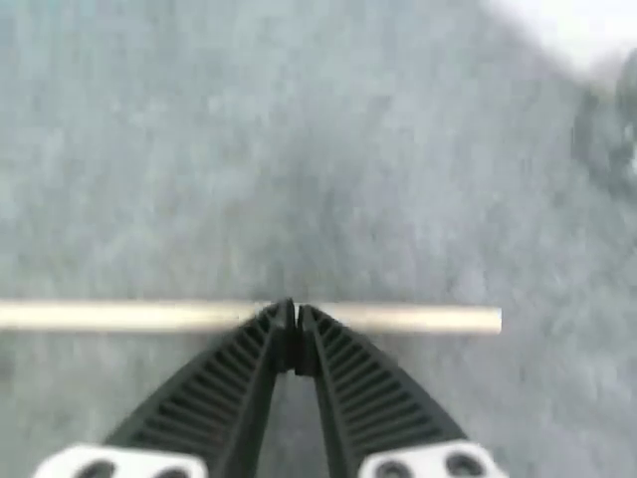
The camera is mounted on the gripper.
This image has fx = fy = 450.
Input: Which one is less deep in the scene, the spot at column 13, row 360 or the spot at column 422, row 325? Answer in JSON.
Output: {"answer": "spot at column 13, row 360"}
Input: Is the camera more than 7 centimetres away from the spot at column 132, row 150? Answer in JSON.
Output: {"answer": true}
Input: What's the distance to the spot at column 510, row 447 from the camera position? Report lengths in cm. A rough figure will do. Answer in JSON.
Output: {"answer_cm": 13}
Input: Who's closer to the camera, the spot at column 113, row 376 or the spot at column 65, row 103? Answer in JSON.
Output: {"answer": "spot at column 113, row 376"}
Input: The spot at column 151, row 164 — depth? Report lengths in cm. A rough figure will do. Answer in JSON.
Output: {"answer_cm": 16}
Input: What is the Euclidean distance between the spot at column 510, row 447 and the spot at column 151, row 164? Report lengths in cm. A rough figure will do. Answer in JSON.
Output: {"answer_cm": 15}
